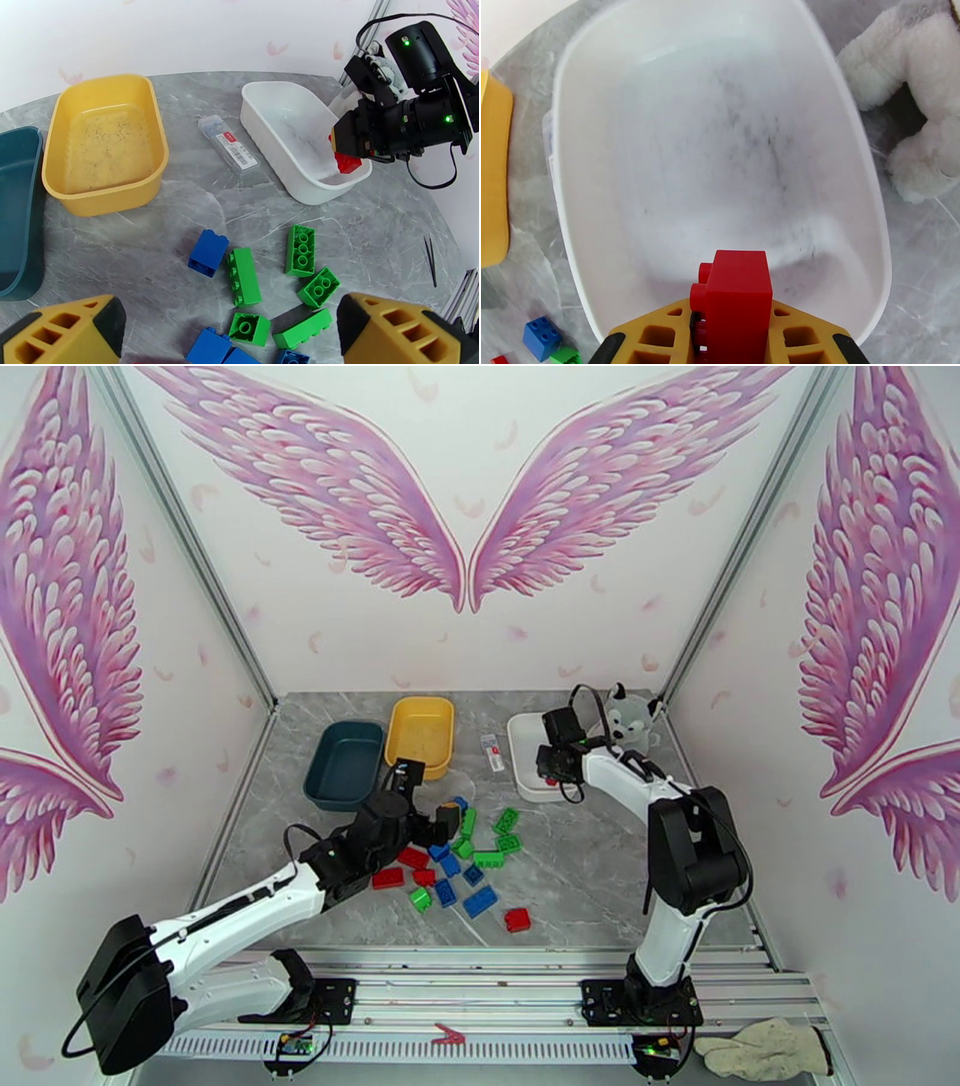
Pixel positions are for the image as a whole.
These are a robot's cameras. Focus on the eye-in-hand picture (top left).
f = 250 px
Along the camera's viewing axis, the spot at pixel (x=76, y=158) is thirty-two centimetres out.
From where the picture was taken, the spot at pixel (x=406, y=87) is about thirty-five centimetres away.
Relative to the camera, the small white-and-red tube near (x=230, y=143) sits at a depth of thirty-eight centimetres.
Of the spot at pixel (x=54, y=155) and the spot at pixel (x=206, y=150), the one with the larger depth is the spot at pixel (x=206, y=150).
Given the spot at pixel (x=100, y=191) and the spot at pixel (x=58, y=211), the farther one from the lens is the spot at pixel (x=58, y=211).
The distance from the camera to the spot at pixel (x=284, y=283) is twenty-nine centimetres.
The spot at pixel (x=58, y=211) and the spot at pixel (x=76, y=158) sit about nine centimetres from each other.
